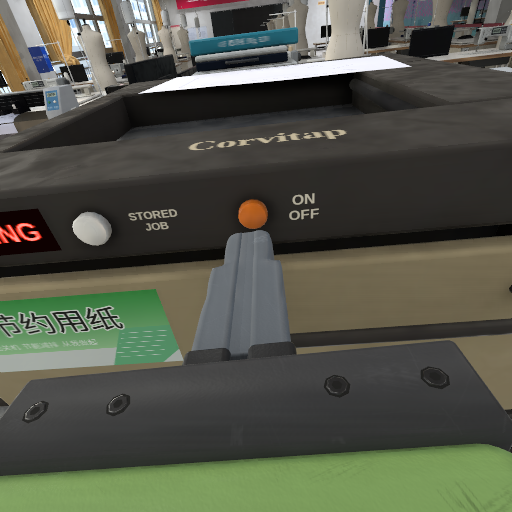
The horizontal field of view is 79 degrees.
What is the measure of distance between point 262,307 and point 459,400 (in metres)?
0.055

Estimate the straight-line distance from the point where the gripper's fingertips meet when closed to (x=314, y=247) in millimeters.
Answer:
94

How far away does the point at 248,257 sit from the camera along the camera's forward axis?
12.5cm

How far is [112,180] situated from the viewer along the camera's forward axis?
0.608 ft

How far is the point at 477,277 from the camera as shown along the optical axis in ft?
0.667

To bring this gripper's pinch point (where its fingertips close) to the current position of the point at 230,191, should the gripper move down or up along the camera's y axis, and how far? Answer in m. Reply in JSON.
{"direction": "up", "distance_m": 0.039}

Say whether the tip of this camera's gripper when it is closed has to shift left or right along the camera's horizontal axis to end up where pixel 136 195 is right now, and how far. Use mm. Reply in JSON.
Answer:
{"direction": "left", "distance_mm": 71}

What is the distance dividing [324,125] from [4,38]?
8404 mm

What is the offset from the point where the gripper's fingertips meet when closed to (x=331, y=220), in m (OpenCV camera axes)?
(0.050, -0.023, 0.045)

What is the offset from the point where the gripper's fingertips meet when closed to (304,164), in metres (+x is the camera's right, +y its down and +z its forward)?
(0.030, -0.053, 0.024)

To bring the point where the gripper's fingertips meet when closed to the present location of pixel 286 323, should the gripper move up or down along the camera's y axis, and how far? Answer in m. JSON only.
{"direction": "down", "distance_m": 0.019}

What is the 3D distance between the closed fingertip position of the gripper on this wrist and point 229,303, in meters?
0.056

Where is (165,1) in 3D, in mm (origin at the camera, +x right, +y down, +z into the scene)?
(-4707, -13237, 16032)

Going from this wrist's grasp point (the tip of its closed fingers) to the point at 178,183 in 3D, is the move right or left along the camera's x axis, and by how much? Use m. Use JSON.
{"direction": "left", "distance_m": 0.044}

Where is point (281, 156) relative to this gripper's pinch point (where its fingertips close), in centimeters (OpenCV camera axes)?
(1.7, -6.1, 3.4)

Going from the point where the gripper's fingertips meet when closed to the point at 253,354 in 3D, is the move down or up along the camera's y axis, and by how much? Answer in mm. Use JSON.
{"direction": "down", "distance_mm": 25}

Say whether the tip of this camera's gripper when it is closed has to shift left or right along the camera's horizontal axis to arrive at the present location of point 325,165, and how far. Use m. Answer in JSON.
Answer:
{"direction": "right", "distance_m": 0.042}

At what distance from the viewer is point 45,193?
18.7cm

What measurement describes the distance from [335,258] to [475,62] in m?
4.753

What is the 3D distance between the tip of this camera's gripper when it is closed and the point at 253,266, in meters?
0.037
